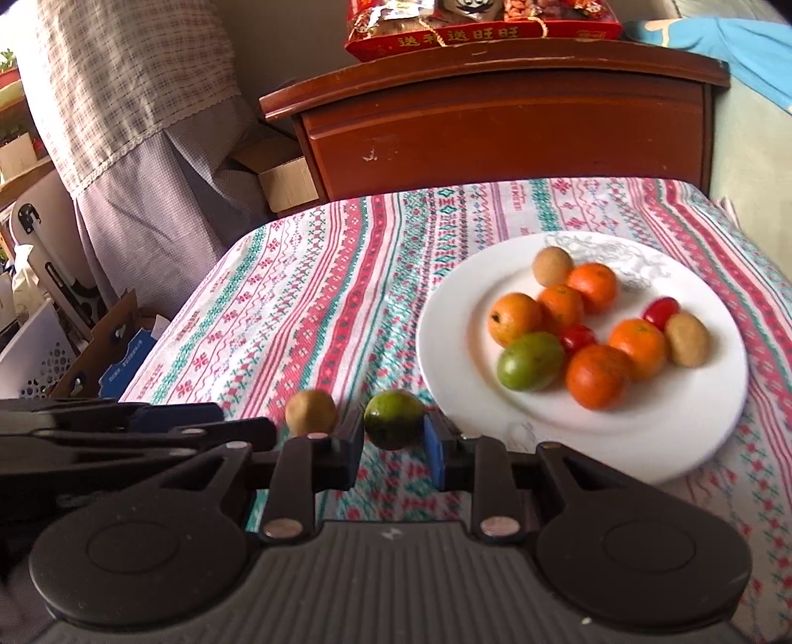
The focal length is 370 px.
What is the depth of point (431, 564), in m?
0.05
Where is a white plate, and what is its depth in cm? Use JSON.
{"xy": [672, 421], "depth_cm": 13.7}
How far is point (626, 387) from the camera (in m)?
0.15
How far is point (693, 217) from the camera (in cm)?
25.6
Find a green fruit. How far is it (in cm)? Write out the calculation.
Pixel: (532, 360)
Endpoints: (530, 333), (530, 390)
Size in the image = 390 − 333 = 57 px
Physical size ≈ 2.8 cm
Depth = focal length × physical size / size in the image = 370 × 2.8 / 57 = 18.2 cm
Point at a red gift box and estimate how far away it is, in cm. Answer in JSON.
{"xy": [466, 34], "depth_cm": 38.6}
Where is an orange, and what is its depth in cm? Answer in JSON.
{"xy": [639, 338], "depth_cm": 15.5}
